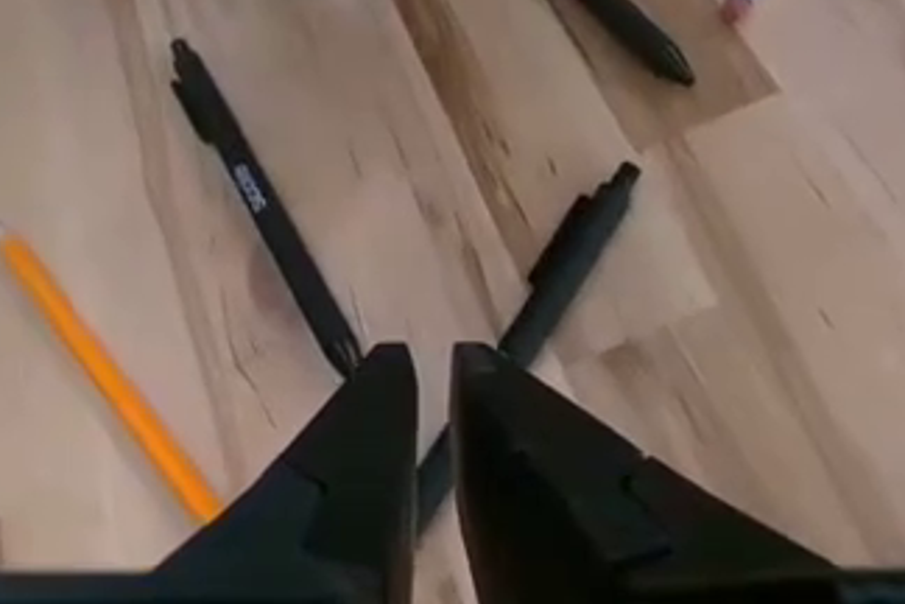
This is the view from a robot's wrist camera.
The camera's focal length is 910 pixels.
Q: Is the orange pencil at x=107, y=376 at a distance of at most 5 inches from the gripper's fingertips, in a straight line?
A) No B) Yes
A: A)
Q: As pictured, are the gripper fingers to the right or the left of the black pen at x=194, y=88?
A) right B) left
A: A)
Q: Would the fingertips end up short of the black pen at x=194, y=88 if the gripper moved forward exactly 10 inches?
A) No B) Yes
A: A)
